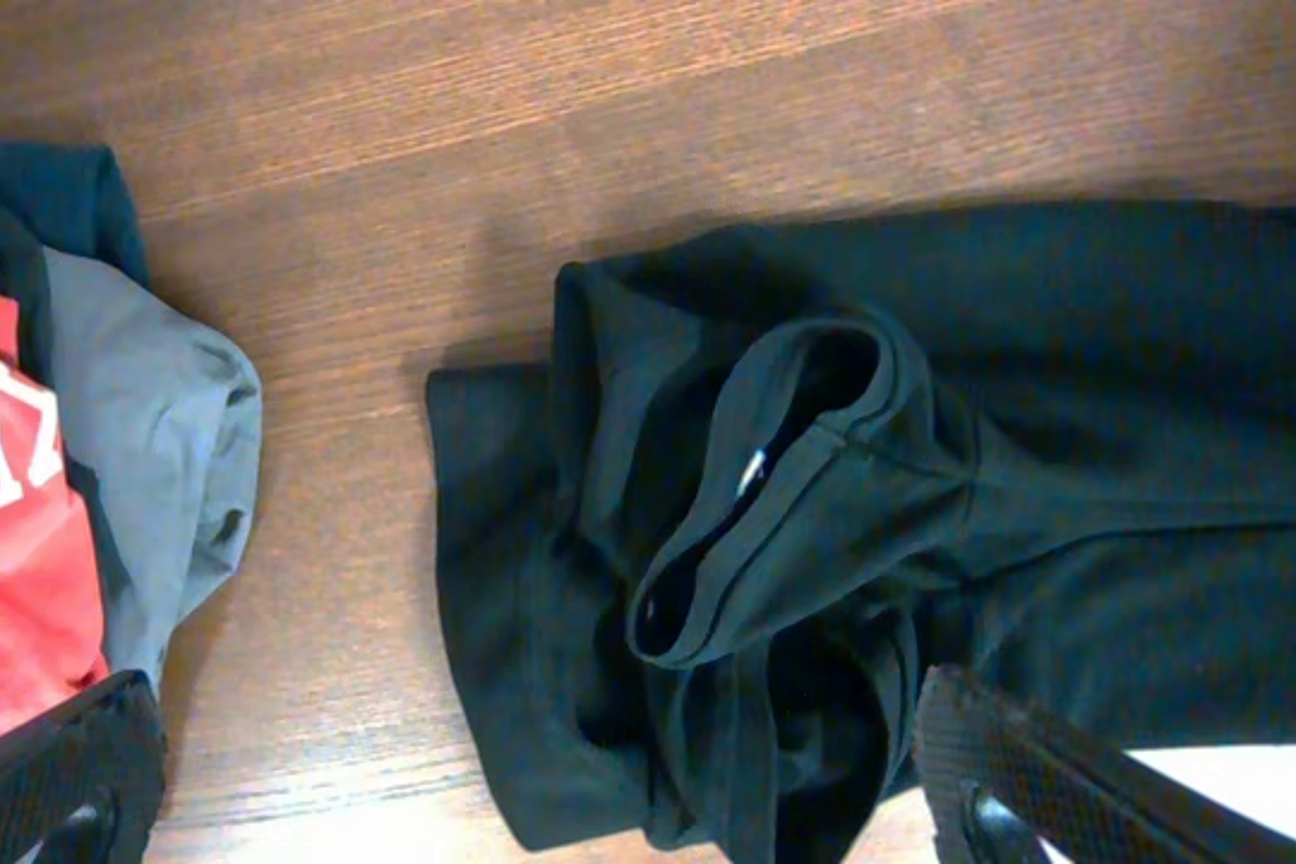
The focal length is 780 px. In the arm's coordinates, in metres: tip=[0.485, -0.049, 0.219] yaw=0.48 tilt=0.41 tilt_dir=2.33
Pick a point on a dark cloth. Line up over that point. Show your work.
Dark cloth: at (58, 188)
Spot straight below the gripper: (602, 499)
Error right in the image ≈ -0.211 m
Error up in the image ≈ 0.114 m
Image right, in the arm's axes = (cos(yaw), sin(yaw)) = (cos(0.48), sin(0.48)) = (0.887, 0.462)
Image up, in the arm's axes = (-sin(yaw), cos(yaw)) = (-0.462, 0.887)
Move = error right × image right + error up × image up = -0.211 × (0.887, 0.462) + 0.114 × (-0.462, 0.887) = (-0.240, 0.004) m
New position = tip + move = (0.485, -0.049) + (-0.240, 0.004) = (0.245, -0.045) m
Length of the move = √((-0.240)² + 0.004²) = 0.240 m
Lined up to begin with (within 0.02 m)? 0.240 ≥ 0.02, so no
